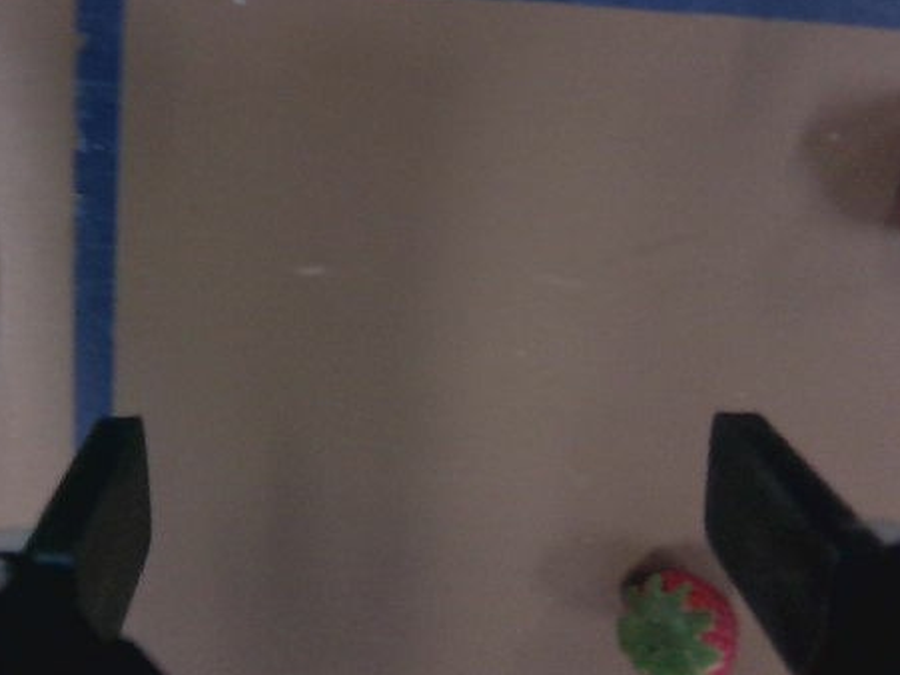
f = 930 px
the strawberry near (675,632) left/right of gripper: right
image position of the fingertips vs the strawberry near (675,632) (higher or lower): higher
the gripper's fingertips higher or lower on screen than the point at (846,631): higher
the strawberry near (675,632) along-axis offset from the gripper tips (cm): 7.6
